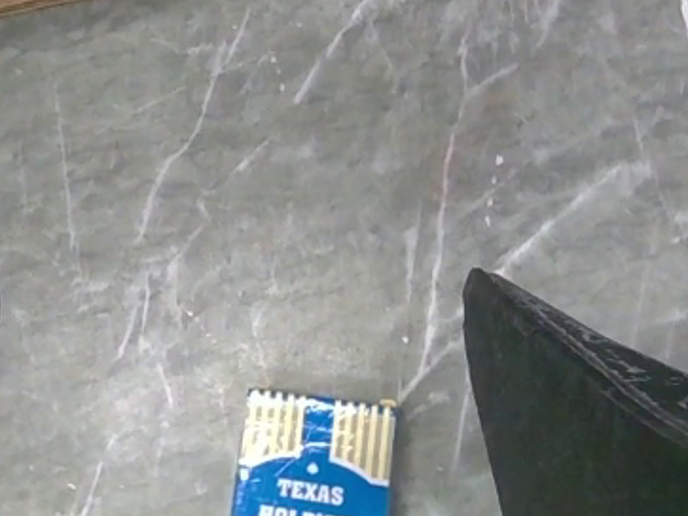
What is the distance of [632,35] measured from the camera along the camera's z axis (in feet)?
1.319

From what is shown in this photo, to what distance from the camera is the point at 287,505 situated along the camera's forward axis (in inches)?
13.95

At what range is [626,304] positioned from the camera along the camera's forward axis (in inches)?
15.07

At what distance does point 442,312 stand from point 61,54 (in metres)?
0.236

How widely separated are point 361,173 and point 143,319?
0.415 ft

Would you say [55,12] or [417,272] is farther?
[55,12]

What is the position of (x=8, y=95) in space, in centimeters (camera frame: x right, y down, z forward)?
(-17.7, -8.5, 41.2)

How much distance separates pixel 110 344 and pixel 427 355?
0.490 feet

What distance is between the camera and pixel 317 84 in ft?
1.328

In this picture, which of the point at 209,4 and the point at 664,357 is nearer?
the point at 664,357

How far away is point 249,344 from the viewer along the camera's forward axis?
38.7cm

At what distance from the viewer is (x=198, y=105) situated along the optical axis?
1.332 ft

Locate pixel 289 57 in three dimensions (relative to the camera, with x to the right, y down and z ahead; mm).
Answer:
(-28, -101, 408)

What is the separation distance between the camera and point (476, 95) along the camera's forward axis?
40.1 cm

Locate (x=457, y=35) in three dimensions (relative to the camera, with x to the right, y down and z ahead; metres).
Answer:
(0.056, -0.110, 0.406)

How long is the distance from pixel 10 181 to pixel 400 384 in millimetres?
219

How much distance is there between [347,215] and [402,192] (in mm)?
28

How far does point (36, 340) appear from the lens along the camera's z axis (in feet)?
1.282

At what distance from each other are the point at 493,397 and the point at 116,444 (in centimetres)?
28.7

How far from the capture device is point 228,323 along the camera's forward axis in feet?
1.274
